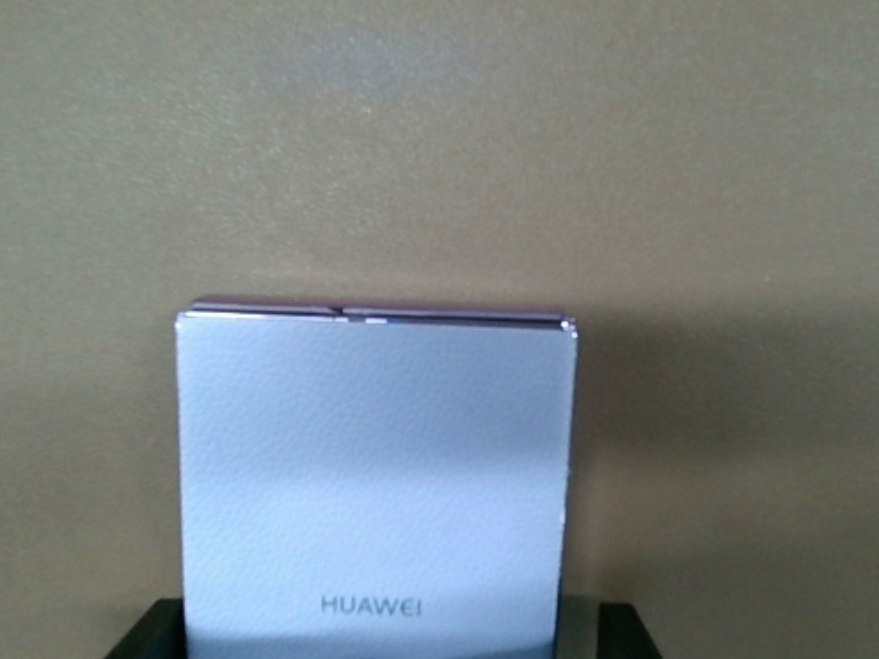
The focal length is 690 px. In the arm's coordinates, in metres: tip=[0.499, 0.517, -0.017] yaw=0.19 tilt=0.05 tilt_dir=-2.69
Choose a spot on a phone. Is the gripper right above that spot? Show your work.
Phone: pixel (375, 516)
Spot straight below the gripper: (403, 620)
Gap right in the picture ≈ -0.002 m
Gap up in the picture ≈ 0.035 m
Picture right, in the arm's axes = (cos(yaw), sin(yaw)) = (cos(0.19), sin(0.19)) = (0.982, 0.189)
Picture up, in the arm's axes = (-sin(yaw), cos(yaw)) = (-0.189, 0.982)
Move = gap right * picture right + gap up * picture up = -0.002 * (0.982, 0.189) + 0.035 * (-0.189, 0.982) = (-0.009, 0.034) m
New position = tip + move = (0.499, 0.517) + (-0.009, 0.034) = (0.490, 0.551) m
Distance to move = sqrt((-0.009)^2 + 0.034^2) = 0.035 m
Lined up (within 0.02 m)? 0.035 >= 0.02, so no
